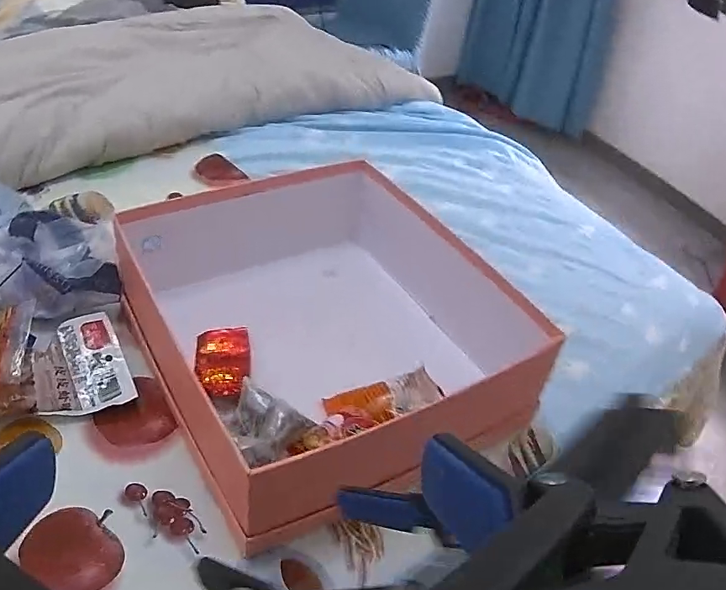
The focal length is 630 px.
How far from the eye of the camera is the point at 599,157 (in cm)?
248.2

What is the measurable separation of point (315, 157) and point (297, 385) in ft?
1.499

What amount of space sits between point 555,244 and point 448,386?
351 mm

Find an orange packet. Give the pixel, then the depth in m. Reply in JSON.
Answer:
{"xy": [381, 398], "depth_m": 0.570}

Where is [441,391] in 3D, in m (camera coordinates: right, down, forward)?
(0.078, 0.093, 0.612)

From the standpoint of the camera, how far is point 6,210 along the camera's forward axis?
672mm

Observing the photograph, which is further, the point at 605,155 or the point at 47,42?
the point at 605,155

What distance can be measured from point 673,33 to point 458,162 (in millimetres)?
1620

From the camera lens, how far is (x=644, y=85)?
221.4cm

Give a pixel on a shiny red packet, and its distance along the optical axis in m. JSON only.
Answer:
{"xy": [223, 360], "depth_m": 0.610}

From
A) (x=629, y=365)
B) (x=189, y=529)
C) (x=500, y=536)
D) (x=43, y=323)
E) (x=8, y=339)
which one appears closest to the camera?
(x=500, y=536)

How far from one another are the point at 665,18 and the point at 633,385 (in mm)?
1926

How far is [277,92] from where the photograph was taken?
100.5 cm

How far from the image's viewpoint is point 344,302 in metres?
0.718

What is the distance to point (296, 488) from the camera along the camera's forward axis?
42.9cm

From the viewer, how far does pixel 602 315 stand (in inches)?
30.21

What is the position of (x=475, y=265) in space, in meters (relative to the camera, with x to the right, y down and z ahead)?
(0.111, -0.029, 0.617)

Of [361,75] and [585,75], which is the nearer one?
[361,75]

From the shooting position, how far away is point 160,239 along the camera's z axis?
643 mm

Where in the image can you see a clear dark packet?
[267, 428]

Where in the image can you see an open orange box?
(519,356)
